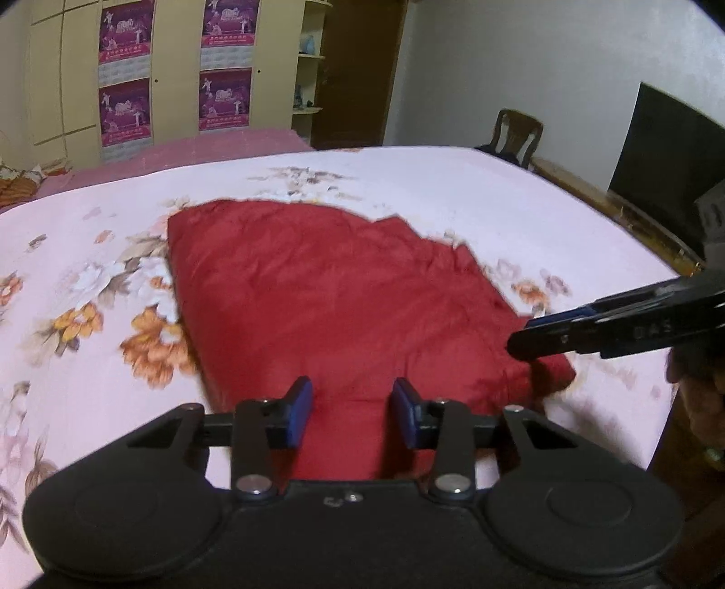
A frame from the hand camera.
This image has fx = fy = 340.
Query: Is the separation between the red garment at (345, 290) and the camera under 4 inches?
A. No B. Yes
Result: A
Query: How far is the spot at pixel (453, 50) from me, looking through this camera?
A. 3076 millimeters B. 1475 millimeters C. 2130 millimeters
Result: C
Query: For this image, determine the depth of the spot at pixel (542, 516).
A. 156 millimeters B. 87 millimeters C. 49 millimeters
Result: C
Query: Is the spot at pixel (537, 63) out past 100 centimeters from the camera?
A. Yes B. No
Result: A
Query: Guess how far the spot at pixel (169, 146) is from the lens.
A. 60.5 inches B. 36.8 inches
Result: A
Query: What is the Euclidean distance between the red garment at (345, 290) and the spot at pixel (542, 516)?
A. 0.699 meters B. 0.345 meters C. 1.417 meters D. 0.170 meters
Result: D
